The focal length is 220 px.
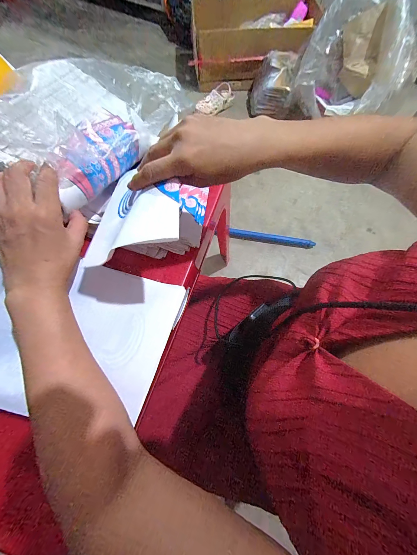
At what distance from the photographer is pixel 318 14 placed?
125.7 centimetres

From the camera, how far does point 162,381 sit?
1.425ft

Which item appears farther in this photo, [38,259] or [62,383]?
[38,259]

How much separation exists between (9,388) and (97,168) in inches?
11.33

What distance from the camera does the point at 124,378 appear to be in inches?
10.17

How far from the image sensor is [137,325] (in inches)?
11.49

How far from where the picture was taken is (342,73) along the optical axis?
1010 mm

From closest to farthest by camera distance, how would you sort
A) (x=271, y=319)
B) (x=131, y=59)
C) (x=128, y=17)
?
(x=271, y=319), (x=131, y=59), (x=128, y=17)

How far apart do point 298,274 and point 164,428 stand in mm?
738

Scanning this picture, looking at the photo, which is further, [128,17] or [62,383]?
[128,17]

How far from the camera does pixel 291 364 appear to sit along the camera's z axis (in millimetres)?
203

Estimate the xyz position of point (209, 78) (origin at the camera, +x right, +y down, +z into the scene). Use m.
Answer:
(0.005, -1.159, 1.284)

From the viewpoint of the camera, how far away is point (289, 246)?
3.107 ft

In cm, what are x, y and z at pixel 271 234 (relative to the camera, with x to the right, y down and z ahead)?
(26.2, -18.0, 92.6)

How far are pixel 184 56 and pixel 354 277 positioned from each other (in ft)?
6.46

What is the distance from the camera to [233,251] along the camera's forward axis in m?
0.93

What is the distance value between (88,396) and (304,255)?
922mm

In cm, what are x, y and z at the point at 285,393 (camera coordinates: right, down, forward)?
(6.6, 10.0, 19.0)

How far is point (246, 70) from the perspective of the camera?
1205 mm

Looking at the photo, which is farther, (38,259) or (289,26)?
(289,26)

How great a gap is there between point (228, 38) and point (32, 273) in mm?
1565

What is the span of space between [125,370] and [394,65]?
4.800ft

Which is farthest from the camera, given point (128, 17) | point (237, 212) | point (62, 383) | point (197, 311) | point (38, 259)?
point (128, 17)
